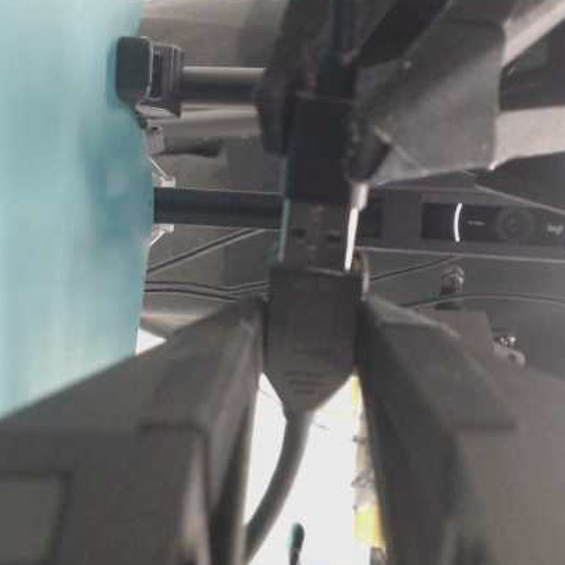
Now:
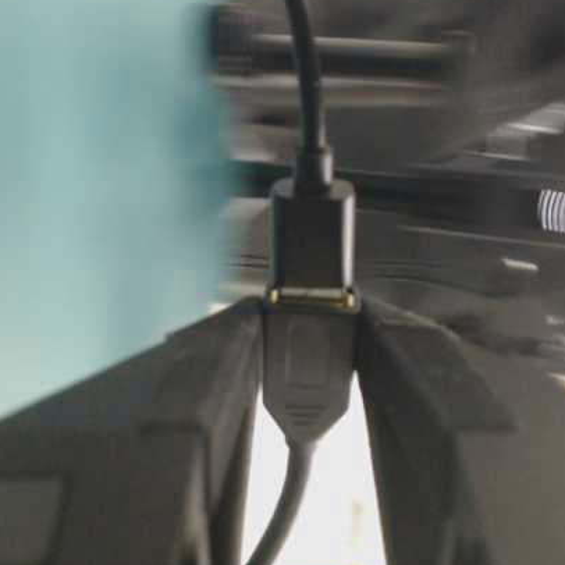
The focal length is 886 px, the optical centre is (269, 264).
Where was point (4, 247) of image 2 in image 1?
out of view
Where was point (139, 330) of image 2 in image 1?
[55, 357]
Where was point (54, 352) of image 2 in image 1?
out of view
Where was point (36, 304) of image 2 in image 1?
out of view
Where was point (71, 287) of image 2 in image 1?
out of view
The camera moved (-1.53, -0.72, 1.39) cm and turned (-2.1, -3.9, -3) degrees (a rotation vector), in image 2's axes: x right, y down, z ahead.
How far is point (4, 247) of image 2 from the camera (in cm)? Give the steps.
Same point in image 1: out of view, so can't triangulate
Depth: about 32.4 cm
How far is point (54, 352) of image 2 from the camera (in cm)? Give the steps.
Same point in image 1: out of view, so can't triangulate
Depth: about 36.9 cm
